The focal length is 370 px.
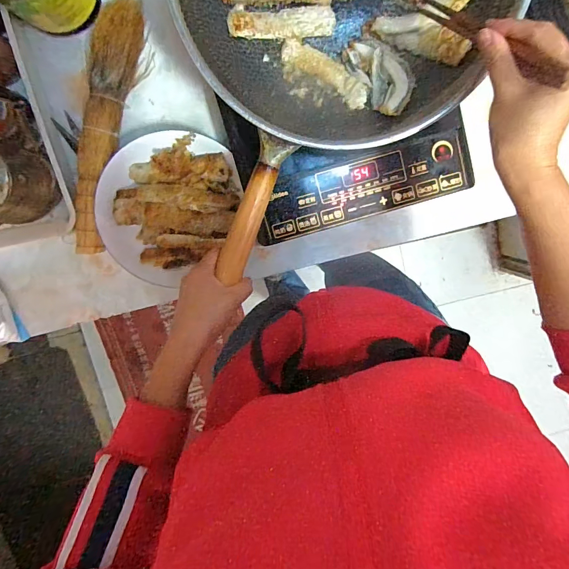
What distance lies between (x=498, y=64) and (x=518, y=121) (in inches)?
1.80

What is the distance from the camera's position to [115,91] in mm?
411

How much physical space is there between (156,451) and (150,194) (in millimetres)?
277

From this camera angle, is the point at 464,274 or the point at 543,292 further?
the point at 464,274

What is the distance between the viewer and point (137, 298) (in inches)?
20.73

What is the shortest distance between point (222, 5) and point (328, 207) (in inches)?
9.75

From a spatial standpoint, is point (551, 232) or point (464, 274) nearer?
point (551, 232)

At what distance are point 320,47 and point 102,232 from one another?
0.340 m

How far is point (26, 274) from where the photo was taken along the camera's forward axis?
1.654 feet

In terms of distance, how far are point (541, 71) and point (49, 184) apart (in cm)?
49.9

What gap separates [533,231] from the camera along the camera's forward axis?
0.913ft

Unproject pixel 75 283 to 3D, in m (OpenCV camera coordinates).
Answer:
(-0.291, -0.006, 0.521)

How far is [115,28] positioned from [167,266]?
0.935 feet

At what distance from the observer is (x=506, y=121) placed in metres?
0.261

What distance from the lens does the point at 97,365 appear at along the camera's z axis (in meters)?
1.345

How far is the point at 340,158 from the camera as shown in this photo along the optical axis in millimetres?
427

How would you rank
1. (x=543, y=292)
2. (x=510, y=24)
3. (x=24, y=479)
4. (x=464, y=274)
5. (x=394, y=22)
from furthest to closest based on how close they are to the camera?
(x=24, y=479)
(x=464, y=274)
(x=394, y=22)
(x=543, y=292)
(x=510, y=24)

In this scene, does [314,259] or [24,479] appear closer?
[314,259]

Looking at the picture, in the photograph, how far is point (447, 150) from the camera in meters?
0.429

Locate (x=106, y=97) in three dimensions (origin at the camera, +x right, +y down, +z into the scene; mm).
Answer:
(-208, -220, 409)

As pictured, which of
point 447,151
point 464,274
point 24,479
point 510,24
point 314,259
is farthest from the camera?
point 24,479

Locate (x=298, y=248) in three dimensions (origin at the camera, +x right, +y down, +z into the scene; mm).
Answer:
(20, -53, 516)

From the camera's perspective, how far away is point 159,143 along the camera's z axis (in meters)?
0.444
